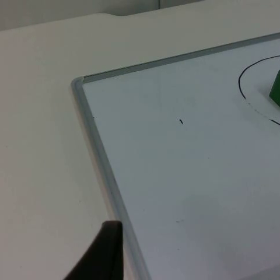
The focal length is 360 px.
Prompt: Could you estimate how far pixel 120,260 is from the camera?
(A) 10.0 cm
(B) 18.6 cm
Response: A

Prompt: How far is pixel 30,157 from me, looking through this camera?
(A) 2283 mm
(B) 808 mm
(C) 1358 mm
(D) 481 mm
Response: D

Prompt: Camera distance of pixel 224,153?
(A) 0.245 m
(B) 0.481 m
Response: B

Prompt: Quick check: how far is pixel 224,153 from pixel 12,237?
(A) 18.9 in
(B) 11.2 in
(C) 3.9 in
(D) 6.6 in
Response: B

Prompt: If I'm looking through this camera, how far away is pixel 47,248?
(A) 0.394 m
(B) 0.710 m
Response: A

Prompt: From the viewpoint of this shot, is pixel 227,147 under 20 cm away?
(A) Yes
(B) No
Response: B

